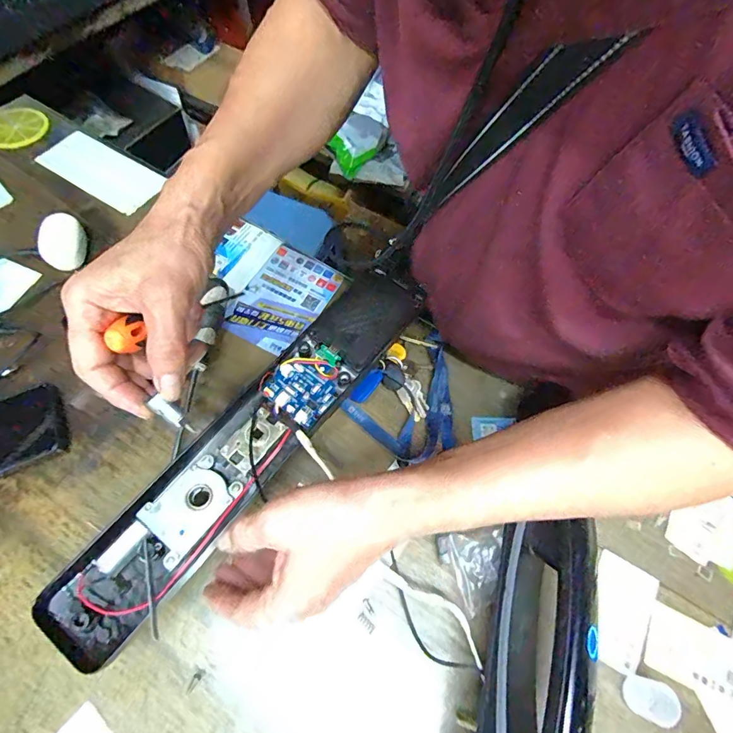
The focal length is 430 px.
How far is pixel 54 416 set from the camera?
16.86 inches

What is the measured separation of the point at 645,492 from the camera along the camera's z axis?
0.248m

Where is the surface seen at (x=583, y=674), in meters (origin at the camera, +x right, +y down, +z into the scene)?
(0.154, 0.219, 0.303)

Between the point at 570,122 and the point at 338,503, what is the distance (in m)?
0.226

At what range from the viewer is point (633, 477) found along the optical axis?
24.7 cm

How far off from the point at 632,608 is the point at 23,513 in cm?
57.7

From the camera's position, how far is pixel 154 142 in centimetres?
95.1

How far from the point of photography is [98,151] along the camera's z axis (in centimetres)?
65.0

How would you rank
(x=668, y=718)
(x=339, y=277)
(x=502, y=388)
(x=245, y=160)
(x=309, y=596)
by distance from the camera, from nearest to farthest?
(x=309, y=596) < (x=245, y=160) < (x=668, y=718) < (x=502, y=388) < (x=339, y=277)

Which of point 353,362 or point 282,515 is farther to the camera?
point 353,362

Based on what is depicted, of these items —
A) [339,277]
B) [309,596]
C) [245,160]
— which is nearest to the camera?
[309,596]

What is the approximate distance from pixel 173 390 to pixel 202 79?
1052 millimetres

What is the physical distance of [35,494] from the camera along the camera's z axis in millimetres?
410

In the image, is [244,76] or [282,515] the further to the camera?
[244,76]

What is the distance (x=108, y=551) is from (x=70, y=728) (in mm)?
150

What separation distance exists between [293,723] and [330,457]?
214 mm

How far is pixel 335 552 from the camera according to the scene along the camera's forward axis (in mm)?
246

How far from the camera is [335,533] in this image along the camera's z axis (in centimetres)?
24.7

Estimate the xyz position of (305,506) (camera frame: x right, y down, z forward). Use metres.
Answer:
(-0.036, 0.082, 0.252)

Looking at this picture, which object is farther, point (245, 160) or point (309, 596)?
point (245, 160)

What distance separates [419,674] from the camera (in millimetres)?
355

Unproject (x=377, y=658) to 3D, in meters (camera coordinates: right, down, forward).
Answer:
(0.009, 0.247, 0.361)

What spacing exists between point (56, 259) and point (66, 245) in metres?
0.020
